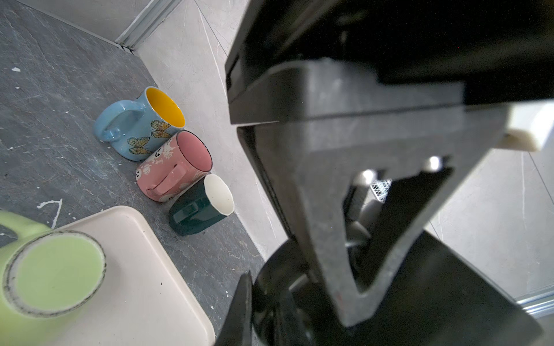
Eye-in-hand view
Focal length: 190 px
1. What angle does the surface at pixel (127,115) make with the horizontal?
about 87°
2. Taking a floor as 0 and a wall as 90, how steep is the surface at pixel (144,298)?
about 3°
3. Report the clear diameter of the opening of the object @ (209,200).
about 7.8 cm
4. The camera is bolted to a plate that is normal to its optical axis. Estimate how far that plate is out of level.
about 78°
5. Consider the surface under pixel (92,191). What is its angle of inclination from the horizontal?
about 0°
